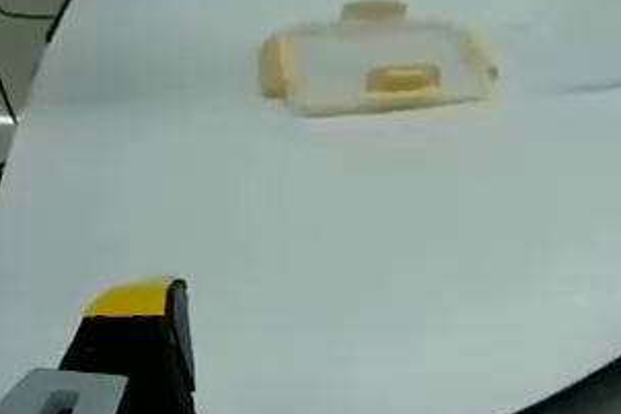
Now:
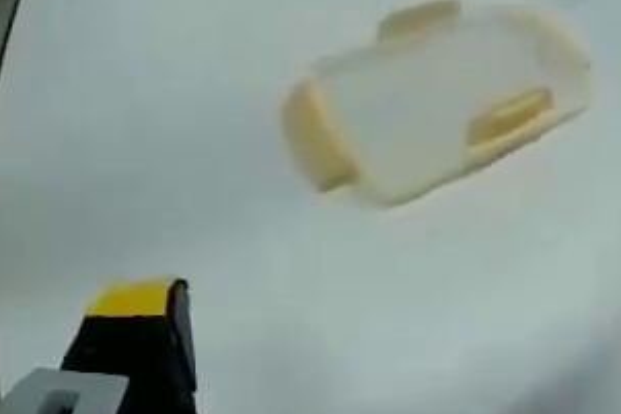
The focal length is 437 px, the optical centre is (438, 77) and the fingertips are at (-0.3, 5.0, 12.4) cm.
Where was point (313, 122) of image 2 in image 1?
[274, 57]
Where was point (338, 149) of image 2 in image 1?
[283, 76]
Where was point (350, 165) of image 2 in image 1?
[288, 87]
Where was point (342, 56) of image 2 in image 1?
[314, 24]
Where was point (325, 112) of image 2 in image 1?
[284, 52]
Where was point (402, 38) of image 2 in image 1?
[359, 21]
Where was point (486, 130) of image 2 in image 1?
[380, 84]
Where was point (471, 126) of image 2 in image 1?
[369, 78]
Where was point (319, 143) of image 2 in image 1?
[273, 70]
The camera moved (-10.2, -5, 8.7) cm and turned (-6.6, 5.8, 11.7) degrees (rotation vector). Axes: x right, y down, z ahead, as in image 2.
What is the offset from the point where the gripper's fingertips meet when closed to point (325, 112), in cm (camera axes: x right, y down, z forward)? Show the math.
Same point in image 1: (284, 52)
Lens distortion: small
Without the rotation = (284, 52) rotated by (6.6, -5.8, -11.7) degrees = (223, 37)
Shift in x = 223 − 325 = -102 px
Pixels from centre = 223 − 438 = -215 px
Depth = (focal length × move right − pixels from centre × move ahead) ÷ shift = (437 × (-10.2) − (-215) × 8.7) ÷ (-102) = (-4457.4 − (-1870.5)) ÷ (-102) = -2586.9 ÷ (-102) = 25.4 cm
Right of the camera = (x − centre x) × depth ÷ focal length = (325 − 438) × 25.4 ÷ 437 = -6.6 cm
Down from the camera = (y − centre y) × depth ÷ focal length = (112 − 77) × 25.4 ÷ 437 = 2.0 cm
From the fingertips = (right, down, depth) − fingertips = (-6.6, 2.0, 25.4) − (-0.3, 5.0, 12.4) = (-6.3, -3.0, 13.0) cm
Would closing now pinch that exact spot? no
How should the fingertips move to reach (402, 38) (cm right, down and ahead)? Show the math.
Same point in image 1: (359, 21)
Lens distortion: small
Without the rotation = (359, 21) rotated by (6.6, -5.8, -11.7) degrees = (295, -10)
Shift in x = 295 − 402 = -107 px
Pixels from centre = 295 − 438 = -143 px
Depth = (focal length × move right − pixels from centre × move ahead) ÷ shift = (437 × (-10.2) − (-143) × 8.7) ÷ (-107) = (-4457.4 − (-1244.1)) ÷ (-107) = -3213.3 ÷ (-107) = 30.0 cm
Right of the camera = (x − centre x) × depth ÷ focal length = (402 − 438) × 30.0 ÷ 437 = -2.5 cm
Down from the camera = (y − centre y) × depth ÷ focal length = (38 − 77) × 30.0 ÷ 437 = -2.7 cm
From the fingertips = (right, down, depth) − fingertips = (-2.5, -2.7, 30.0) − (-0.3, 5.0, 12.4) = (-2.2, -7.7, 17.6) cm
Would closing now pinch that exact spot? no
